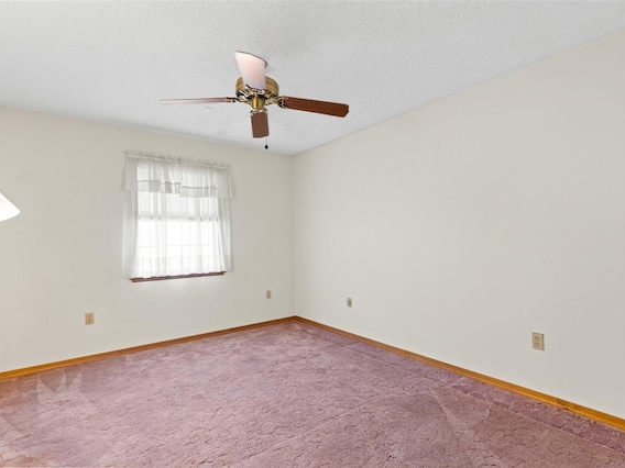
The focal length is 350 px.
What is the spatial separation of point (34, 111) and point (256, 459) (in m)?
3.57

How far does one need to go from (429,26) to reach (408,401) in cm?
247

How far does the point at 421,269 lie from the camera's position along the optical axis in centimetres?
331

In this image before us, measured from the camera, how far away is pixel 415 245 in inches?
133

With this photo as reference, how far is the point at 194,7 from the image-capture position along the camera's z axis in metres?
1.85

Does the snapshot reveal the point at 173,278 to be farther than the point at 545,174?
Yes

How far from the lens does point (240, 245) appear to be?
15.0ft

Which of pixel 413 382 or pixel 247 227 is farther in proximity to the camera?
pixel 247 227

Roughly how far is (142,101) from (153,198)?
115 centimetres

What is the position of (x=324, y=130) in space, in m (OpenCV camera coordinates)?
(0.13, -1.17, 3.90)

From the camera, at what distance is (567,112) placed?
2365 mm

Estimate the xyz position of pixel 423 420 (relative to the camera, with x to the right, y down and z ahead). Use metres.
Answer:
(0.71, 1.20, 2.22)

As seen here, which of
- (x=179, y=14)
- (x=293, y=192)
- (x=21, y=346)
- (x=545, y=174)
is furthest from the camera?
(x=293, y=192)

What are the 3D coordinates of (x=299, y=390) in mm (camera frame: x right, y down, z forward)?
(-96, 1217, 2686)

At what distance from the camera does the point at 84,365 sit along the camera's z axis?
3314mm

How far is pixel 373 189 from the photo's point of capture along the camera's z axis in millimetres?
3831

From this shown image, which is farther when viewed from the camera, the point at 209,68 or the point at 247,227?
the point at 247,227

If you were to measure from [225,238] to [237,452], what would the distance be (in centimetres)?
279

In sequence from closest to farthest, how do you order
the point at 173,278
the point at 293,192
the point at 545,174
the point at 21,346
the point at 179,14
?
the point at 179,14, the point at 545,174, the point at 21,346, the point at 173,278, the point at 293,192

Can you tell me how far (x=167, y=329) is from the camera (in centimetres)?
396

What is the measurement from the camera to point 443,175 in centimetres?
312

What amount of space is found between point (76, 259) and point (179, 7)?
272cm

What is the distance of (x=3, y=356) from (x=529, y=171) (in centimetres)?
462
